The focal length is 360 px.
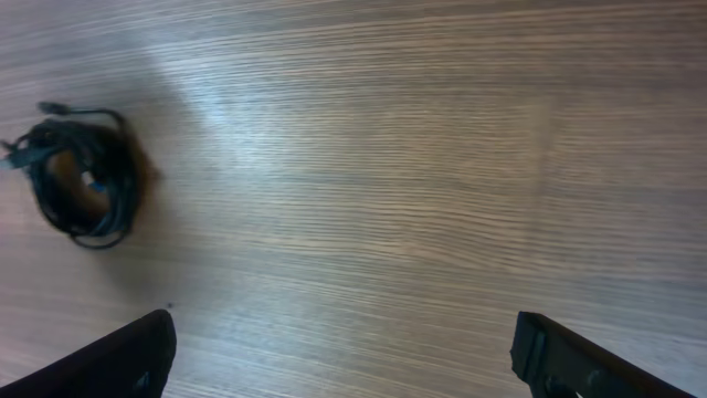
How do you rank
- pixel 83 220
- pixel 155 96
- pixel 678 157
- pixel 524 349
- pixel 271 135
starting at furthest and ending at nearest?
pixel 83 220, pixel 155 96, pixel 271 135, pixel 678 157, pixel 524 349

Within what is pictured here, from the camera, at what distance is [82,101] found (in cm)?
29.6

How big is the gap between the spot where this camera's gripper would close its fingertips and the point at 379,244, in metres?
0.144

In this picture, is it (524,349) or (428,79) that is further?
(428,79)

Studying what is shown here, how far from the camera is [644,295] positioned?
7.71 inches

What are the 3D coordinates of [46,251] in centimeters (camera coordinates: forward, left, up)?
(34.0, 29.0, -5.1)

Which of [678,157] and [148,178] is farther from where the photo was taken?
[148,178]

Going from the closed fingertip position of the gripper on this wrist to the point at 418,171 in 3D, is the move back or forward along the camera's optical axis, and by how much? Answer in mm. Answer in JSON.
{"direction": "forward", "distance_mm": 128}

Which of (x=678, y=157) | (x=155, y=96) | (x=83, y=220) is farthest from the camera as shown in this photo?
(x=83, y=220)

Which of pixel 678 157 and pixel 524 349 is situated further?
pixel 678 157

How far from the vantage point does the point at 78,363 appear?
2.52 inches

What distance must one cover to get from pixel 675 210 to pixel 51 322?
51.3 centimetres

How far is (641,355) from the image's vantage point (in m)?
0.201

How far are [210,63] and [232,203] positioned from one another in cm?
10.2

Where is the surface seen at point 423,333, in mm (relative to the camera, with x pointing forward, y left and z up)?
(238, -49, -90)

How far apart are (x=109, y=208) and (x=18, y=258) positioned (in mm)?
169

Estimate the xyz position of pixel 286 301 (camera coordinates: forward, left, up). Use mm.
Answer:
(267, 47, -77)

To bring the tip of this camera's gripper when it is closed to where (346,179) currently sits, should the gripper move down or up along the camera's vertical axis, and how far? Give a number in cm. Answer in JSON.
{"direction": "up", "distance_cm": 4.7}

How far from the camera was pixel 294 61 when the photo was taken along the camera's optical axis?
235mm

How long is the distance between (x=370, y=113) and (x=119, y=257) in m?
0.254

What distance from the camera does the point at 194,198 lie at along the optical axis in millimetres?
277

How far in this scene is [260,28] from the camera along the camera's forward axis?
239 mm

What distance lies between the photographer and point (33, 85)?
12.22 inches

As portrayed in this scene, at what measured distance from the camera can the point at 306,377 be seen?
0.894ft

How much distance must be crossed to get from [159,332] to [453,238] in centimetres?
17.5

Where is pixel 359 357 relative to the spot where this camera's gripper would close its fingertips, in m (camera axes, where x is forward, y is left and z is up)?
(0.161, -0.007, -0.079)
